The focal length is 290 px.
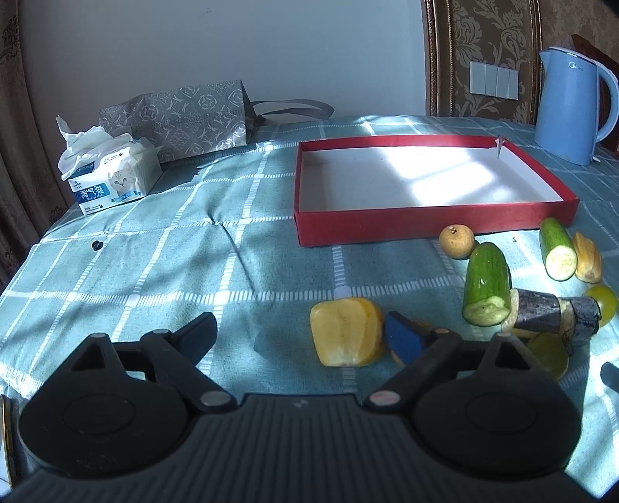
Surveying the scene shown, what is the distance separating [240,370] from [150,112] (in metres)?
0.460

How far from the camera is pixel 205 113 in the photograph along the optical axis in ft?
1.430

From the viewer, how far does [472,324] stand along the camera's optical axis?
16.1cm

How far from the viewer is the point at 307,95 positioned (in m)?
0.676

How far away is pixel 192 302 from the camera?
0.207 m

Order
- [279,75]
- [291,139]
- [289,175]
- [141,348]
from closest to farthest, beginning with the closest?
[141,348]
[289,175]
[291,139]
[279,75]

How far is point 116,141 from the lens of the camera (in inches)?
13.50

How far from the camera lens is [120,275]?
0.798ft

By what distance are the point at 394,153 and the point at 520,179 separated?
0.186m

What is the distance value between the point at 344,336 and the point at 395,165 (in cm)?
26.5

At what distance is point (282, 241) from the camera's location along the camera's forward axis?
25.6cm

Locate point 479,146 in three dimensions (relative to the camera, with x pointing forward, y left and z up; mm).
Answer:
(355, -270, 149)

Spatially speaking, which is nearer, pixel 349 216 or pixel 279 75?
pixel 349 216

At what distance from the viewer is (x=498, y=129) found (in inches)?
18.92

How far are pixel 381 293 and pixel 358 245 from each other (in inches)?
2.17

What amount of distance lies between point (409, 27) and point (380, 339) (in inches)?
30.16

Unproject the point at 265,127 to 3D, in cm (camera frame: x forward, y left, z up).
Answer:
(58.0, 7.4, 25.4)

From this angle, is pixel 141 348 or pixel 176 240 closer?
pixel 141 348

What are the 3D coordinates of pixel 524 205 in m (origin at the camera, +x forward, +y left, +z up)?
(0.205, -0.206, 0.037)

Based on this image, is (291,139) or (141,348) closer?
(141,348)

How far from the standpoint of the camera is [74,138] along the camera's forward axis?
1.000 ft

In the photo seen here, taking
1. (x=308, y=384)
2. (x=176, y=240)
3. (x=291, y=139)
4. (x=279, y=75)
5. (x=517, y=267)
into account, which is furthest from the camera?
(x=279, y=75)

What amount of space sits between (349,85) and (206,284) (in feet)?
2.142
